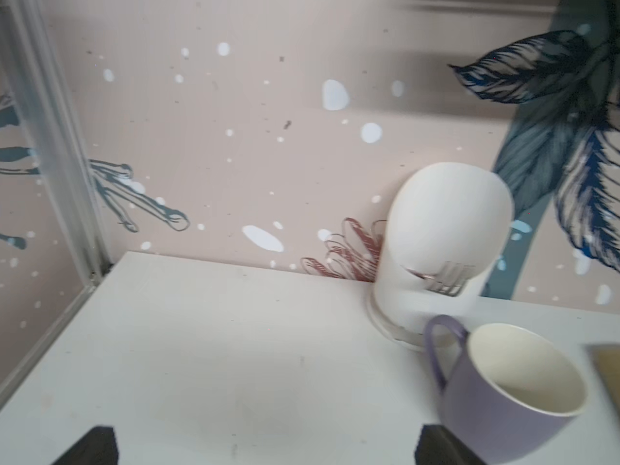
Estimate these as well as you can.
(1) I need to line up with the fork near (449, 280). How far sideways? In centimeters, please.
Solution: Right by 15.6 cm
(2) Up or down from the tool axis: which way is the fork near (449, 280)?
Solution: Down
